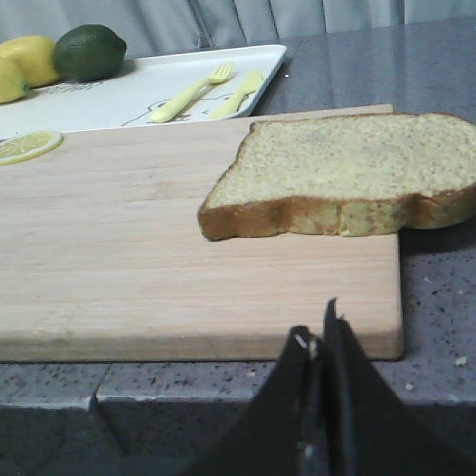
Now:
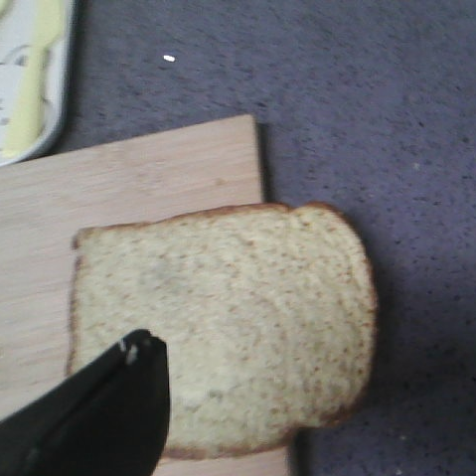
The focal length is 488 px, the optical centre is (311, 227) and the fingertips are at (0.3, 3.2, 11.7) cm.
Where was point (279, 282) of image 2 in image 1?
[407, 140]
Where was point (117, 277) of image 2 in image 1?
[279, 137]
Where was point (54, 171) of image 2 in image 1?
[239, 122]
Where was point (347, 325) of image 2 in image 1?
[462, 158]
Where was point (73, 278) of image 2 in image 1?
[245, 138]
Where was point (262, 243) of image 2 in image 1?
[395, 126]
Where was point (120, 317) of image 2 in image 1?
[276, 150]
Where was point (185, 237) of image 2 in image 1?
[334, 124]
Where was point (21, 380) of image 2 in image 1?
[183, 195]
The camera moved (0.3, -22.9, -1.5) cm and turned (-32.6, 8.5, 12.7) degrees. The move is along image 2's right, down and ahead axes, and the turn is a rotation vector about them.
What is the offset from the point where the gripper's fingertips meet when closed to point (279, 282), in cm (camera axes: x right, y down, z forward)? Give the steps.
In image 1: (407, 140)
Lens distortion: small
Without the rotation = (407, 140) rotated by (32.6, -8.5, -12.7) degrees = (285, -236)
Shift in y = -236 - 282 = -518 px
Pixels from centre = -236 - 227 = -463 px
Depth = (focal length * move down - pixels from centre * move ahead) / shift = (488 * (-22.9) - (-463) * (-1.5)) / (-518) = (-11175.2 - 694.5) / (-518) = -11869.7 / (-518) = 22.9 cm
Right of the camera = (x - centre x) * depth / focal length = (279 - 311) * 22.9 / 488 = -1.5 cm
Down from the camera = (y - centre y) * depth / focal length = (282 - 227) * 22.9 / 488 = 2.6 cm
From the fingertips = (right, down, depth) - fingertips = (-1.5, 2.6, 22.9) - (0.3, 3.2, 11.7) = (-1.8, -0.6, 11.2) cm
If I closed now, would that point be between the fingertips? no
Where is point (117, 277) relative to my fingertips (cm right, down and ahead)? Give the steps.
In image 1: (279, 137)
Lens distortion: small
Without the rotation = (279, 137) rotated by (32.6, -8.5, -12.7) degrees = (114, -210)
Shift in y = -210 - 277 = -487 px
Pixels from centre = -210 - 227 = -437 px
Depth = (focal length * move down - pixels from centre * move ahead) / shift = (488 * (-22.9) - (-437) * (-1.5)) / (-487) = (-11175.2 - 655.5) / (-487) = -11830.7 / (-487) = 24.3 cm
Right of the camera = (x - centre x) * depth / focal length = (117 - 311) * 24.3 / 488 = -9.7 cm
Down from the camera = (y - centre y) * depth / focal length = (277 - 227) * 24.3 / 488 = 2.5 cm
From the fingertips = (right, down, depth) - fingertips = (-9.7, 2.5, 24.3) - (0.3, 3.2, 11.7) = (-10.0, -0.7, 12.6) cm
If I closed now, would that point be between the fingertips? no
